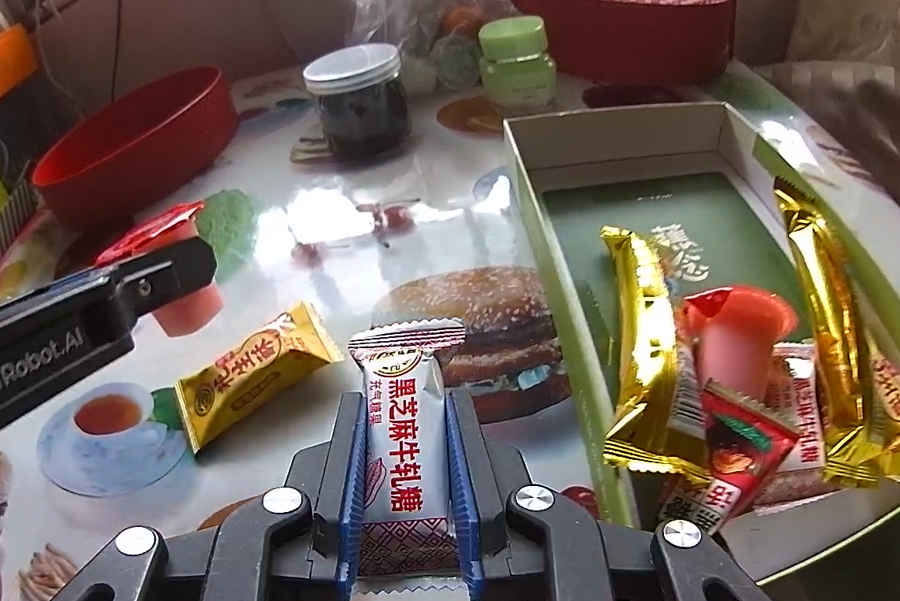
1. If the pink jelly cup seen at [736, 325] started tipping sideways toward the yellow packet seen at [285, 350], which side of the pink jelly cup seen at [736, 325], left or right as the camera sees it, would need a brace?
left
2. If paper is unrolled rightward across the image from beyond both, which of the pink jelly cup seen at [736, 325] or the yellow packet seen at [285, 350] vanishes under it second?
the pink jelly cup
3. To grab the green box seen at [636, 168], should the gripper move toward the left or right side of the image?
right
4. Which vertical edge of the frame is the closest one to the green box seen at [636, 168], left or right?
right
